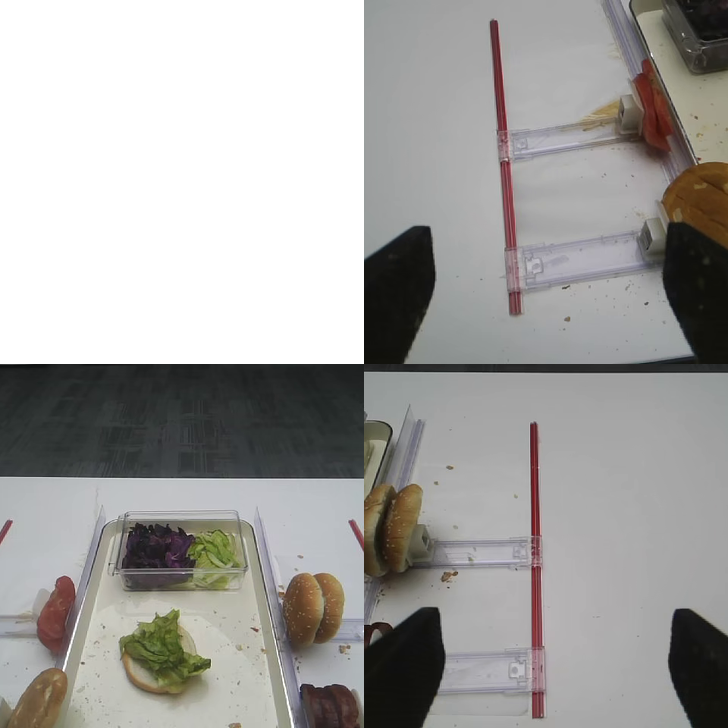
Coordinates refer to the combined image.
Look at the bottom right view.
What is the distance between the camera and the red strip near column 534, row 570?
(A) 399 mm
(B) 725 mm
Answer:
(A) 399 mm
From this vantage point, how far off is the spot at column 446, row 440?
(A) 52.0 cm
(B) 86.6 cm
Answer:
(A) 52.0 cm
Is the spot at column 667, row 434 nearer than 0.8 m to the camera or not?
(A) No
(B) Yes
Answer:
(B) Yes
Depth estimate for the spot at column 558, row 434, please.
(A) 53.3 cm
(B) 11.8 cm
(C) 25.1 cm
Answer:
(A) 53.3 cm
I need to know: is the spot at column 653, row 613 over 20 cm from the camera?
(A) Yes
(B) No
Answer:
(A) Yes
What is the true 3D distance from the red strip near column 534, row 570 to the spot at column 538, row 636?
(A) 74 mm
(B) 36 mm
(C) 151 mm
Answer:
(A) 74 mm
